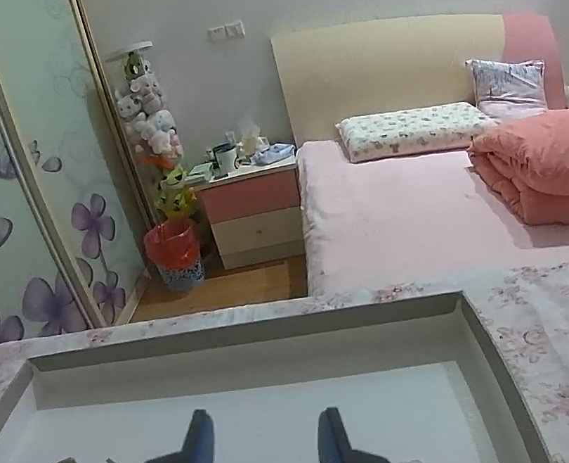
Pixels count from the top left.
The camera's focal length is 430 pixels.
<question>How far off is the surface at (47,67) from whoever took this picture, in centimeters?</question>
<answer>159.1 centimeters</answer>
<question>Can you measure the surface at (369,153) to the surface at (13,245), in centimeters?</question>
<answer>136.3 centimeters</answer>
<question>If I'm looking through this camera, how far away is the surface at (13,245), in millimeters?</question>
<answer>1258 millimeters</answer>
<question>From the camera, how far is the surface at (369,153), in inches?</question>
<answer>66.9 inches</answer>
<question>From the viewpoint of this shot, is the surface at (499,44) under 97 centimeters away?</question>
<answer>Nope</answer>
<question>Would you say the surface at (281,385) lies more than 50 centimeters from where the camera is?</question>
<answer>Nope</answer>
